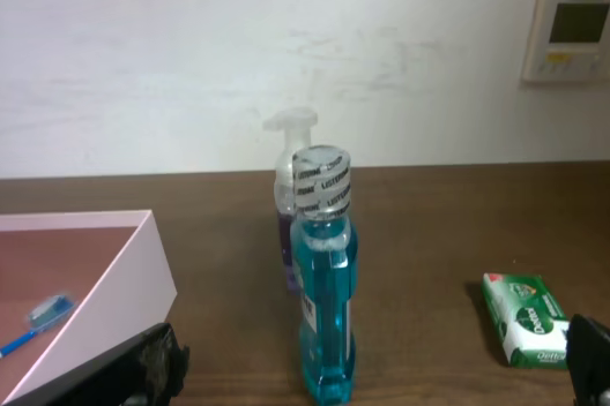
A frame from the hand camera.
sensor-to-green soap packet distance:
29.0 centimeters
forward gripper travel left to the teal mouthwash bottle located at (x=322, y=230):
10.8 centimeters
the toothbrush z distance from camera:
31.6 centimeters
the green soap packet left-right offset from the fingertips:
Right by 13.4 centimeters
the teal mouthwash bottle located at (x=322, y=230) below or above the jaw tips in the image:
Above
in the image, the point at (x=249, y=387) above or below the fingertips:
Below
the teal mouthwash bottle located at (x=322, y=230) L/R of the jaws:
Left
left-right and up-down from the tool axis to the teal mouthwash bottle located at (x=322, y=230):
Left by 1.9 centimeters, down by 2.5 centimeters
